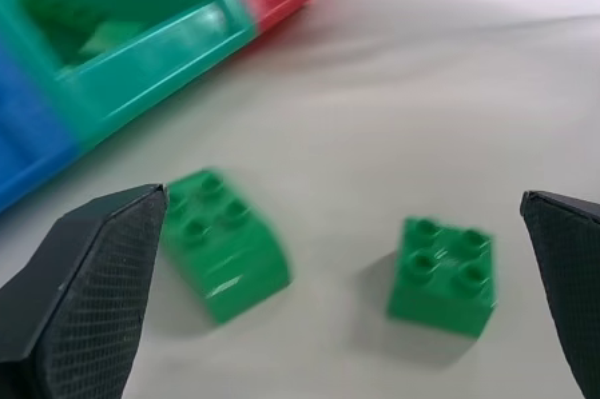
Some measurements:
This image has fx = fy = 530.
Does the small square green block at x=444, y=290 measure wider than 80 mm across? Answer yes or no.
No

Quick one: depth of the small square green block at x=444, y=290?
About 161 mm

